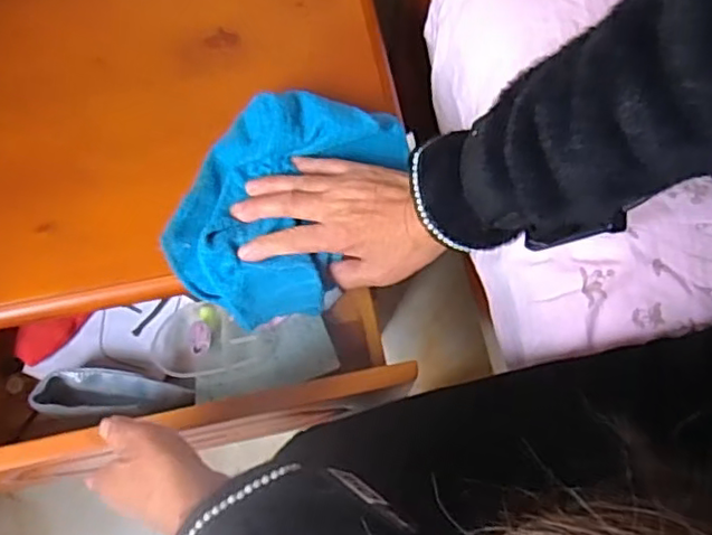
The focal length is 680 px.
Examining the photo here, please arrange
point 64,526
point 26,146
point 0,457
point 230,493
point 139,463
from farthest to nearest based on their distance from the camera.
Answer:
point 64,526 > point 26,146 > point 0,457 > point 139,463 > point 230,493

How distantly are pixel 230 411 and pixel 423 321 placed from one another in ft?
1.720

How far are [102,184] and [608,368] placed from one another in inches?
16.20

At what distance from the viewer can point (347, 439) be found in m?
0.449

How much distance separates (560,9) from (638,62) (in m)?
0.279

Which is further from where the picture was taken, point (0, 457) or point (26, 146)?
point (26, 146)

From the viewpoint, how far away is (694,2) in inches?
10.63

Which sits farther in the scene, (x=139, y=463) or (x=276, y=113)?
(x=276, y=113)

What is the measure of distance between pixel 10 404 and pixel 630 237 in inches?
23.94

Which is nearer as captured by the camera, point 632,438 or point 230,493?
point 230,493

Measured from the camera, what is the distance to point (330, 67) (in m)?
0.584

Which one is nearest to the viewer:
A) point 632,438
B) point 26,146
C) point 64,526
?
point 632,438

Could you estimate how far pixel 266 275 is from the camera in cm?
51.8

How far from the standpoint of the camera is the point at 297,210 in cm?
50.1

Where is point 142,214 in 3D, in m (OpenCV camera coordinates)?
(-0.172, -0.043, 0.542)

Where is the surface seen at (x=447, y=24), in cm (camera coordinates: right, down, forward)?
(8.1, -21.5, 59.7)

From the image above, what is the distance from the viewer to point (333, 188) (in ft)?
1.617

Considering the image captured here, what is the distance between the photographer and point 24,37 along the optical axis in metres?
0.597

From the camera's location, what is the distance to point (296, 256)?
0.503 m

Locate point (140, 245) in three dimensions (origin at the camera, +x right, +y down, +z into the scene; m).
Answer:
(-0.171, -0.017, 0.532)

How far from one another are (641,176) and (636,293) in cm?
17.7

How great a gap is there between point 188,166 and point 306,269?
0.143 m

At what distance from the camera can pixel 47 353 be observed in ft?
2.213
